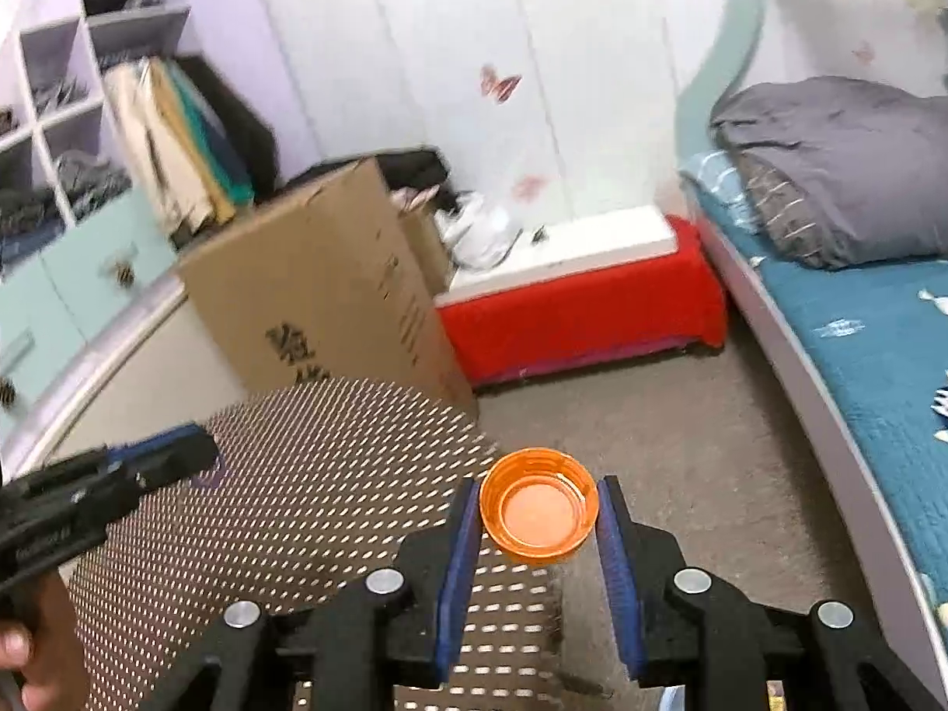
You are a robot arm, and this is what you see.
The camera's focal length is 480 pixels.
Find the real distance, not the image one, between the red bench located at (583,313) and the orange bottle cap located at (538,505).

Approximately 1.218 meters.

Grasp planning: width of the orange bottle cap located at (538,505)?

Approximately 0.030 meters.

